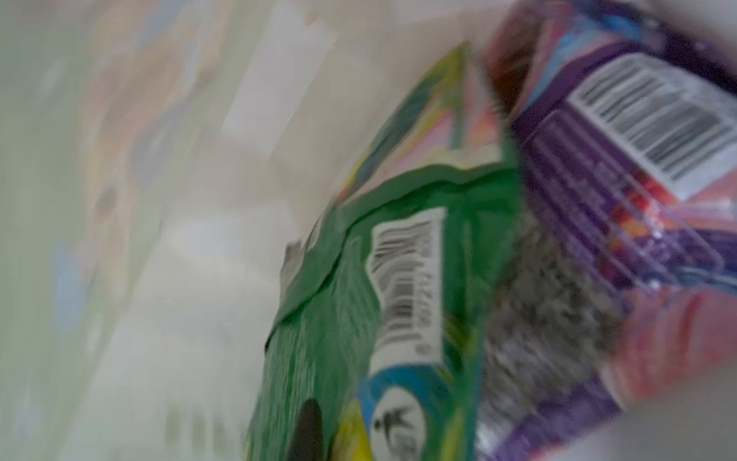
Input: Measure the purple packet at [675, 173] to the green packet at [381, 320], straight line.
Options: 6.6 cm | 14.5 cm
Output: 6.6 cm
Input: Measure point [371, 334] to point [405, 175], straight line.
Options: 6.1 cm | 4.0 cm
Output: 4.0 cm
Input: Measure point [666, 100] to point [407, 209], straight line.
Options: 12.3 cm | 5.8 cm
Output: 5.8 cm
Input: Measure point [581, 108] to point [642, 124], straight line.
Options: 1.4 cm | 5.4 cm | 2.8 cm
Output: 1.4 cm
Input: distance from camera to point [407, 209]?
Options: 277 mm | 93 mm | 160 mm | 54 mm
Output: 93 mm
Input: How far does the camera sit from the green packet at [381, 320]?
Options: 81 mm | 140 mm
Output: 81 mm
